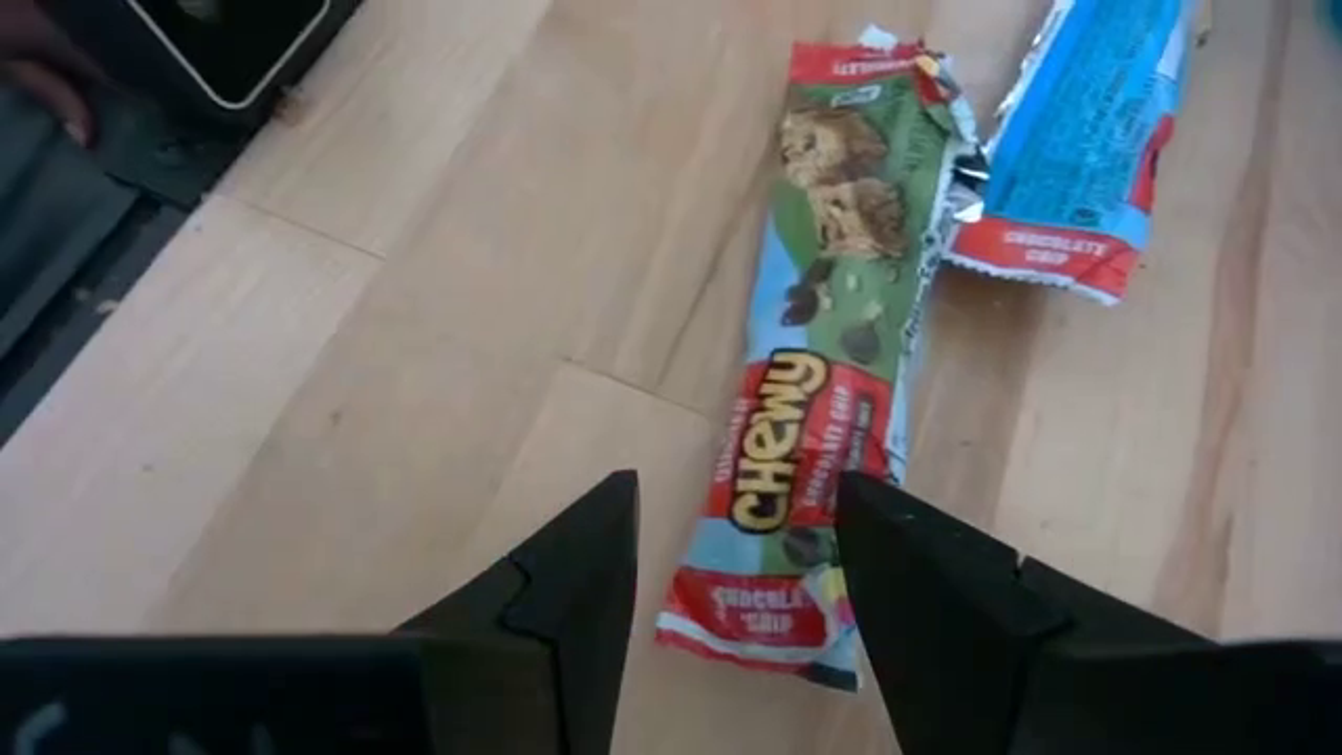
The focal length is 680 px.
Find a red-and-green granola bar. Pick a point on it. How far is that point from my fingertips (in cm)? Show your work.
Where the fingertips would meet: at (742, 495), depth ≈ 10.9 cm
Red-and-green granola bar: at (825, 389), depth ≈ 11.6 cm
Forward = object depth - fingertip depth = 11.6 - 10.9 = 0.7 cm
Right of the fingertips ≈ 1.5 cm
Down from the fingertips ≈ -1.7 cm
Straight-line distance = sqrt(forward^2 + right^2 + down^2) = sqrt(0.7^2 + 1.5^2 + (-1.7)^2) = 2.4 cm
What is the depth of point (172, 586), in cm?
11.3
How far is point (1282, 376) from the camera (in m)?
0.140
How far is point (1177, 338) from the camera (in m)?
0.141
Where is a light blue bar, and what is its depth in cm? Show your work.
Pixel: (1091, 126)
Opposite edges: (999, 115), (1158, 154)
Span in the image = sqrt((1158 - 999)^2 + (154 - 115)^2) = 164 px
Physical span ≈ 3.1 cm
Distance = focal length * physical span / span in the image = 680 * 3.1 / 164 = 12.9 cm
